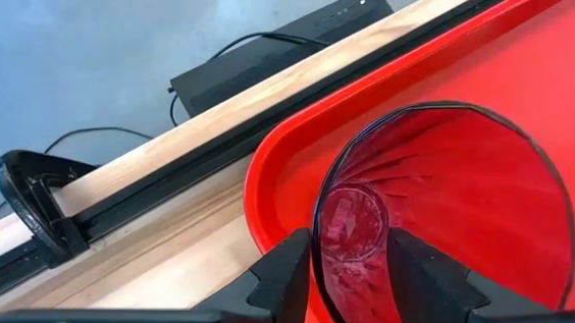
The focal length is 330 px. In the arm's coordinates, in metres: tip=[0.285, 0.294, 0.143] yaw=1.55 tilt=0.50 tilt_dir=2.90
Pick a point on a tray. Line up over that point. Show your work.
Tray: at (557, 75)
Where the gripper would land: (312, 236)
Error right in the picture: about 0.228 m
Error up in the picture: about 0.149 m
Picture right, in the arm's axes = (cos(yaw), sin(yaw)) = (cos(1.55), sin(1.55)) = (0.021, 1.000)
Picture up, in the arm's axes = (-sin(yaw), cos(yaw)) = (-1.000, 0.021)
Move = error right * picture right + error up * picture up = 0.228 * (0.021, 1.000) + 0.149 * (-1.000, 0.021) = (-0.144, 0.231) m
Goal = tip + move = (0.285, 0.294) + (-0.144, 0.231) = (0.141, 0.525) m
Distance to move = sqrt((-0.144)^2 + 0.231^2) = 0.272 m
Lined up before the move (within 0.02 m)? 0.272 >= 0.02, so no
